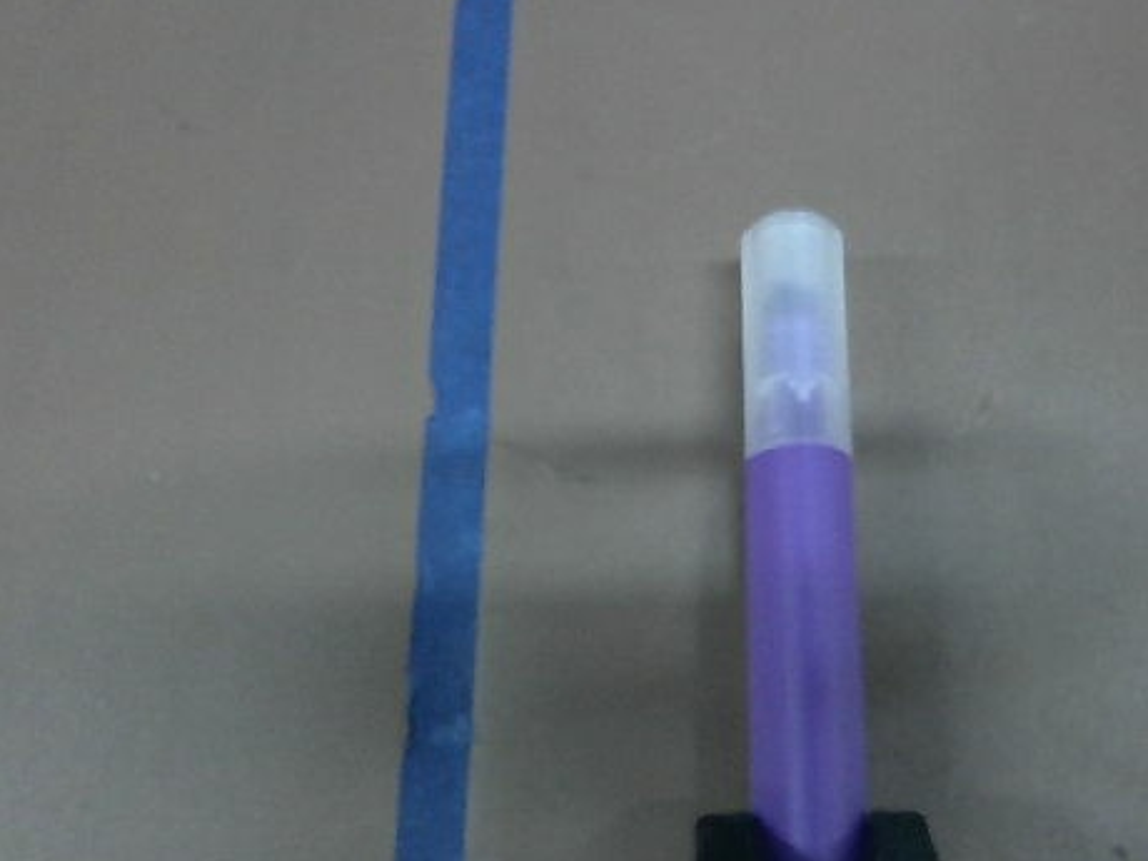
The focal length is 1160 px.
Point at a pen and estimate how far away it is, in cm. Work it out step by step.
Location: (804, 657)
Opposite edges: (749, 642), (859, 638)
Apparent size = sqrt((859 - 749)^2 + (642 - 638)^2) = 110 px
Physical size: about 1.5 cm
Distance from the camera = focal length * physical size / apparent size = 1160 * 1.5 / 110 = 15.8 cm
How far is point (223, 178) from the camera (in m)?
0.197
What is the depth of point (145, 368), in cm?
18.8
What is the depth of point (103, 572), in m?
0.180
